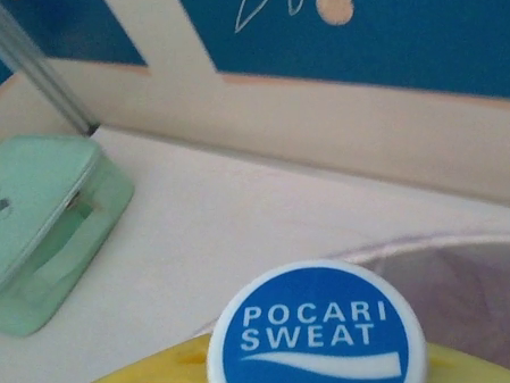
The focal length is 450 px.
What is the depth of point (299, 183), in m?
0.57
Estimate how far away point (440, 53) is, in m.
0.38
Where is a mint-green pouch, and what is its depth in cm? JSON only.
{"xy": [36, 209], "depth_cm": 54.9}
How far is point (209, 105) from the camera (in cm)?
61.5
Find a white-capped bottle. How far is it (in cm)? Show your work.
Pixel: (316, 359)
Edges: (208, 367), (426, 367)
Size in the image = 426 - 208 = 218 px
Real size ~ 2.9 cm
Depth = focal length * real size / size in the image = 450 * 2.9 / 218 = 6.0 cm
